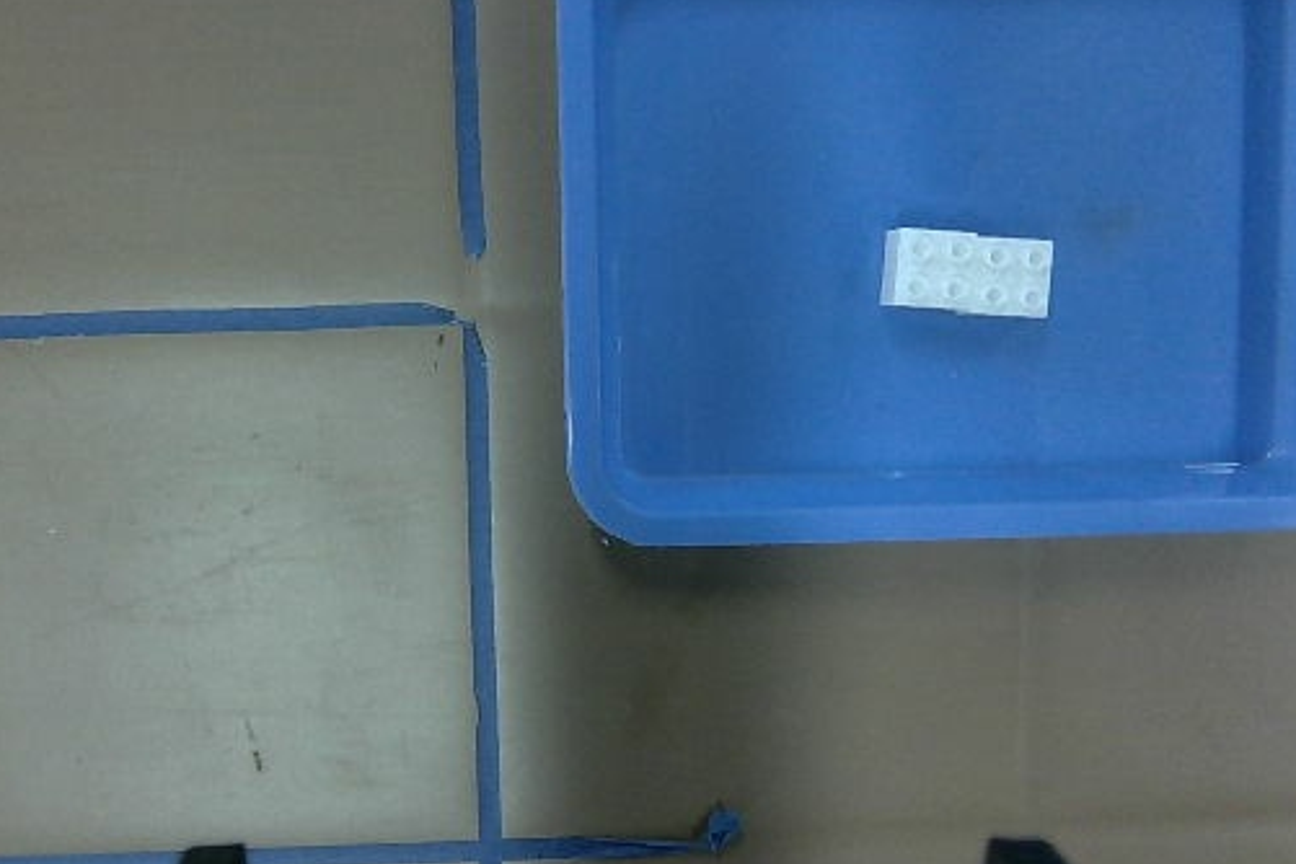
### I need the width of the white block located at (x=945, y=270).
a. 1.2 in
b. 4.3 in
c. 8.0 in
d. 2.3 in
a

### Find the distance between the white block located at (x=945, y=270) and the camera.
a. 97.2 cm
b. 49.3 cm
b

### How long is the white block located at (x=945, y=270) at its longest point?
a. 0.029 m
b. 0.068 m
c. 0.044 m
b

